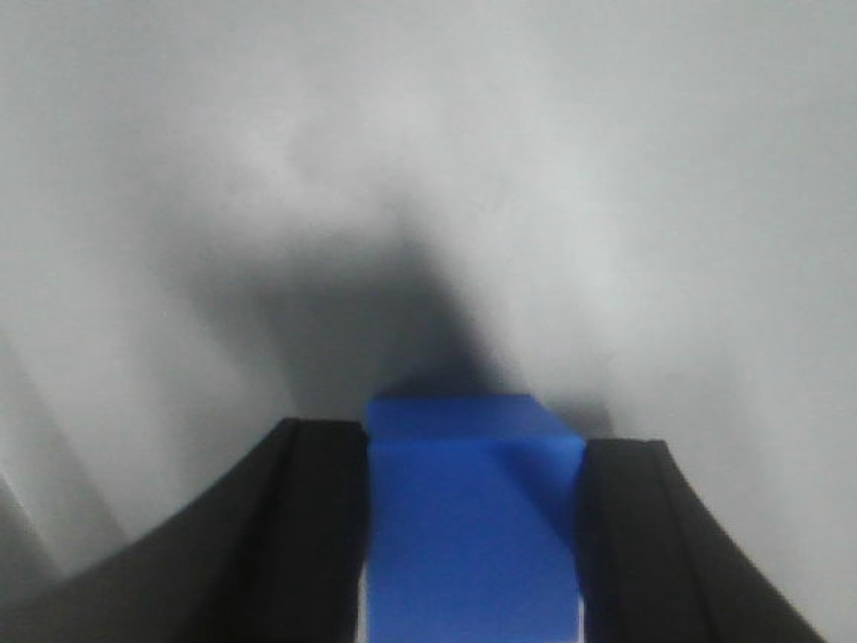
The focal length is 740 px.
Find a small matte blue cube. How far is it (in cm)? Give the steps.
Position in the image: (473, 475)
Edges: (373, 527), (572, 527)
Size in the image = 572 − 373 = 199 px
Physical size ≈ 3.1 cm
Distance = focal length × physical size / size in the image = 740 × 3.1 / 199 = 11.5 cm
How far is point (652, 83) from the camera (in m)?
0.15
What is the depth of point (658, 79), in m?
0.15
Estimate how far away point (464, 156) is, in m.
0.15
